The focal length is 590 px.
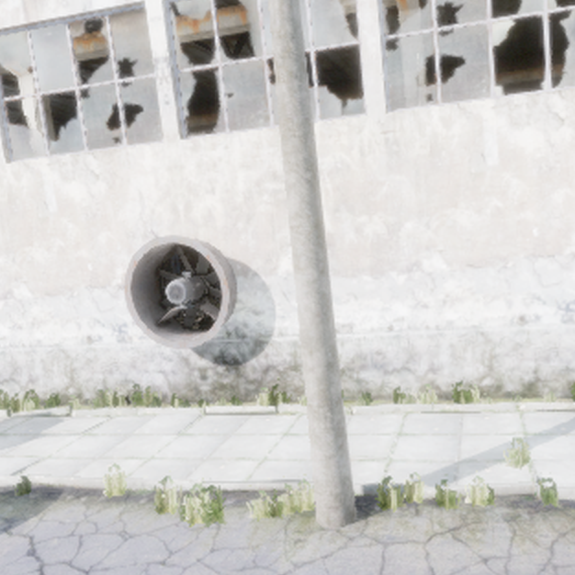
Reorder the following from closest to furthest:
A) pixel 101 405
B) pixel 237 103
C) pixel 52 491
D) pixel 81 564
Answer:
pixel 81 564, pixel 52 491, pixel 101 405, pixel 237 103

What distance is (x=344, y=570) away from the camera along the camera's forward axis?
20.1 ft

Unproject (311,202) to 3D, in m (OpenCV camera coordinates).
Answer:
(0.30, -0.93, 6.55)

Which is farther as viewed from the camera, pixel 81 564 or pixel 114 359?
pixel 114 359

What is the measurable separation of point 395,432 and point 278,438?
2013mm

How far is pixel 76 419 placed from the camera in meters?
12.5

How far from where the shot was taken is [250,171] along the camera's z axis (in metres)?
11.5

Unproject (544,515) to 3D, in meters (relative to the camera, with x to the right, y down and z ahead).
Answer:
(3.04, 2.68, 6.57)

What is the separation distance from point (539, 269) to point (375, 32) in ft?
16.7

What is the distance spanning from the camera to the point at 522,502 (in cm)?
691

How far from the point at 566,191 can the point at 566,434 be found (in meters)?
4.08

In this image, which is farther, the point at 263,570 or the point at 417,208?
the point at 417,208

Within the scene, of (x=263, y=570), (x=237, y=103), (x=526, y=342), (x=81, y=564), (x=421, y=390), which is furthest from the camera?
(x=237, y=103)

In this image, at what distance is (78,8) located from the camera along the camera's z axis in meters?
12.1

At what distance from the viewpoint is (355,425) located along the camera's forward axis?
10212 mm

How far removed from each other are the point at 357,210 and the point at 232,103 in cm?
2158

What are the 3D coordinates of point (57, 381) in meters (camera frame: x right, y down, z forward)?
(-5.03, 2.11, 13.68)

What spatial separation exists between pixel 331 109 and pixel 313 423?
71.6 ft

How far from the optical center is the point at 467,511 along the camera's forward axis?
690 centimetres

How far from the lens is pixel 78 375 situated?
13487 mm

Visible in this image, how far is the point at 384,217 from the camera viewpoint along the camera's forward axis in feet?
35.4

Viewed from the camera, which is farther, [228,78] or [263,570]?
[228,78]

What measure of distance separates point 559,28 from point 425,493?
2180 cm
